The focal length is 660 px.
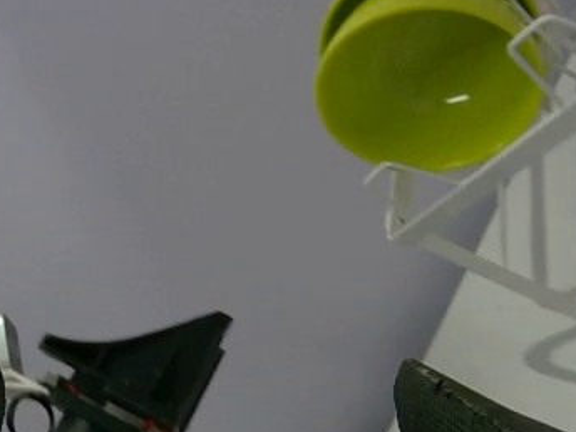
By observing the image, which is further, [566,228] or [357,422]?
[357,422]

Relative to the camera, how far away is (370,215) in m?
0.78

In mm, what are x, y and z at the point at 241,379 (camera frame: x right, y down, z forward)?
(-53, 188, 747)

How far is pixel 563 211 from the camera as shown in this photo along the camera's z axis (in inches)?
25.99

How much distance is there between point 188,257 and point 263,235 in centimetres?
8.8

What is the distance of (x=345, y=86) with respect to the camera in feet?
1.20

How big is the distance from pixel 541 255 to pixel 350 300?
0.702ft

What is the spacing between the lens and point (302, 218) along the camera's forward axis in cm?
75.1

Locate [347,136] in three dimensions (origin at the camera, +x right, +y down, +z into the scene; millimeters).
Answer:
(32, -43, 380)

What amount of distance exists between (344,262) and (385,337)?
0.352ft

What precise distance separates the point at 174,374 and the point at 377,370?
43.2 centimetres

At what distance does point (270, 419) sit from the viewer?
760 mm

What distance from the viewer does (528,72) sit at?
0.32 meters

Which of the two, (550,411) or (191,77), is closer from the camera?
(550,411)

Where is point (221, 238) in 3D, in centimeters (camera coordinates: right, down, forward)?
(-7.4, 2.6, 72.6)

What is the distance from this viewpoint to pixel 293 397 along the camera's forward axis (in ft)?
2.52

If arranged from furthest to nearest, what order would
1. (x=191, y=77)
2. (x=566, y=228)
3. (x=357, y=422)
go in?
1. (x=357, y=422)
2. (x=191, y=77)
3. (x=566, y=228)

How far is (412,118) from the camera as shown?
1.257 ft

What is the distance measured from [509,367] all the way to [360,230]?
22.8 cm

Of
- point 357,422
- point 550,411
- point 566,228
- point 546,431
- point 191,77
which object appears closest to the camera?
point 546,431

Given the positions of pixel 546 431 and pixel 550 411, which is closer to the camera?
pixel 546 431

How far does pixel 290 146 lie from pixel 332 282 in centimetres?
16.2

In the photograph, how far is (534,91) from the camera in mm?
346
